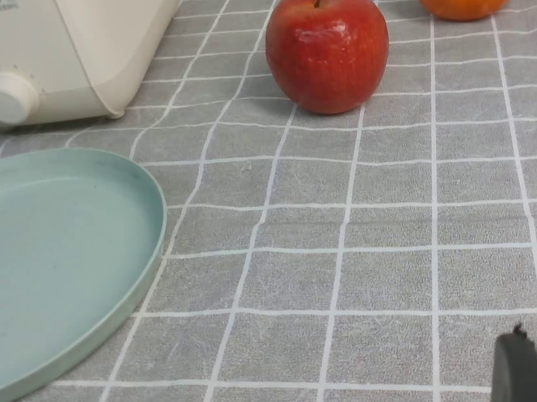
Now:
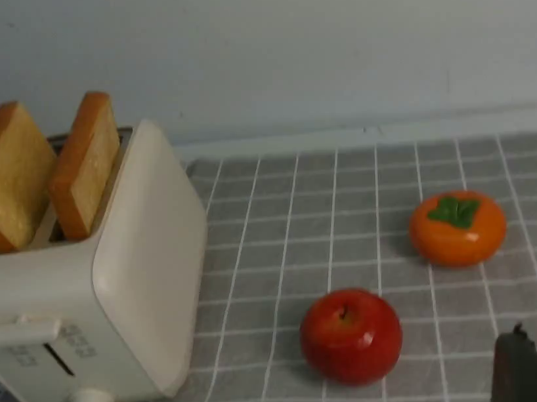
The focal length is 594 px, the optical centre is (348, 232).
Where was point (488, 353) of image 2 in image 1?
[489, 88]
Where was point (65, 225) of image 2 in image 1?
out of view
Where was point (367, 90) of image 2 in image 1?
out of view
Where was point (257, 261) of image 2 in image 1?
[235, 26]
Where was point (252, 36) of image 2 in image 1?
out of view
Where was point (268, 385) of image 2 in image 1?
[226, 113]
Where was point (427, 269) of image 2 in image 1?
[429, 25]
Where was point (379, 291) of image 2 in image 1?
hidden
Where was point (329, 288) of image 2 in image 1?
hidden
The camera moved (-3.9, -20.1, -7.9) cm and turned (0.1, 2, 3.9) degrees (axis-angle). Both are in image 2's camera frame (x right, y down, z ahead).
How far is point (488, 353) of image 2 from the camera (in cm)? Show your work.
In image 1: (489, 88)
Lens distortion: small
Corrected for the turn = (489, 88) rotated by (-0.1, -2, -3.9) degrees = (457, 82)
Disparity in y = 82 - 353 = -271 px
Pixels from centre = 82 - 232 = -150 px
Depth = (focal length * move down - pixels from centre * move ahead) / disparity = (594 * (-20.1) - (-150) * (-7.9)) / (-271) = (-11939.4 - 1185) / (-271) = -13124.4 / (-271) = 48.4 cm
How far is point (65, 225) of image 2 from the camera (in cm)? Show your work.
In image 1: out of view, so can't triangulate
Depth by eye: about 41.1 cm
